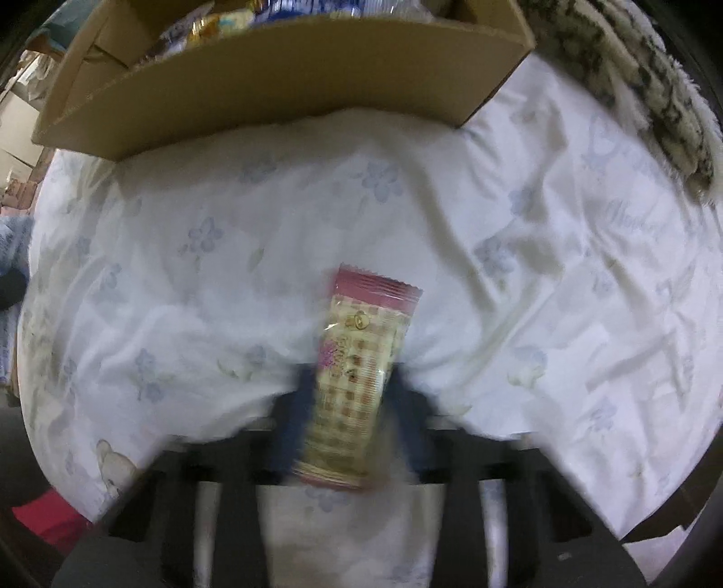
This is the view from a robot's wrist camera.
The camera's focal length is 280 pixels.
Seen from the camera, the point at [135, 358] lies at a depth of 12.2cm.
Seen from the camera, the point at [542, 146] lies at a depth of 12.5cm.
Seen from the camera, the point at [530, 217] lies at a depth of 11.7cm.
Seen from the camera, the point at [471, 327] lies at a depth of 11.6cm.
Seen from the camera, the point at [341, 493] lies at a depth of 10.3cm.
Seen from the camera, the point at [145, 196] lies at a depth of 13.9cm.
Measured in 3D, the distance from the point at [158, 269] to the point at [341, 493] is 15.1cm.
